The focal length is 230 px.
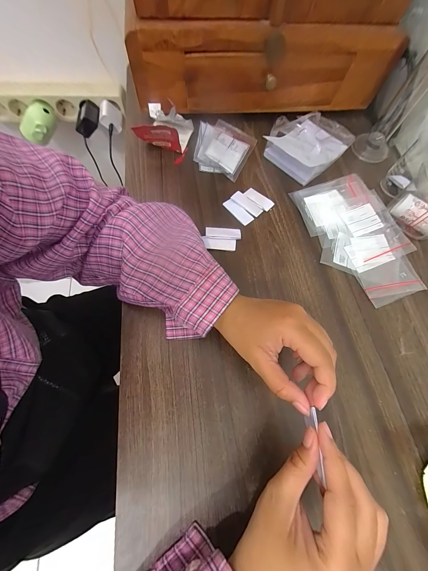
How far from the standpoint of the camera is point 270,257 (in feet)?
0.990

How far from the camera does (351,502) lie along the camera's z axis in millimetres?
139

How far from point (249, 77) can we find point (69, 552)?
138.0 centimetres

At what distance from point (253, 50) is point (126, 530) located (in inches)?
21.38

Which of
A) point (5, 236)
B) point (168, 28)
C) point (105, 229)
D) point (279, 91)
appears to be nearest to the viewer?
point (5, 236)

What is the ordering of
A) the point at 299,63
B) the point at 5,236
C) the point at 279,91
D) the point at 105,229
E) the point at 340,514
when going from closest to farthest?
the point at 340,514 < the point at 5,236 < the point at 105,229 < the point at 299,63 < the point at 279,91

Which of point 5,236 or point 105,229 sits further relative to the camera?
point 105,229

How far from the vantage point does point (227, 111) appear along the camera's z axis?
36.8 cm

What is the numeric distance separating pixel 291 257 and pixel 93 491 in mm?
381

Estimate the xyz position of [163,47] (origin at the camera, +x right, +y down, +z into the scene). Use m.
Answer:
(-0.064, -0.301, 0.285)

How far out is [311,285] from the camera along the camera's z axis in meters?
0.289

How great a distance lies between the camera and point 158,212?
254mm

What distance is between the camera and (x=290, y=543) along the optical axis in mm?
143

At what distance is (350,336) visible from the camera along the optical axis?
0.268 meters

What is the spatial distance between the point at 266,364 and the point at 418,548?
0.675 ft

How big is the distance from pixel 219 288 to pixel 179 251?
0.054 m

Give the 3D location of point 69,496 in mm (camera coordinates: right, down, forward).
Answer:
(-172, 251, 285)

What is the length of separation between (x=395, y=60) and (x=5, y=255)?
1.797ft

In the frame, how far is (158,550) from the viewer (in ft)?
0.638

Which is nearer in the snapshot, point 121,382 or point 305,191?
point 121,382

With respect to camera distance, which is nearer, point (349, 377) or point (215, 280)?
point (215, 280)

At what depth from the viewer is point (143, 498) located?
0.679ft

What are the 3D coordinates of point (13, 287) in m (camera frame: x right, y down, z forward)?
(-0.233, 0.002, 0.270)
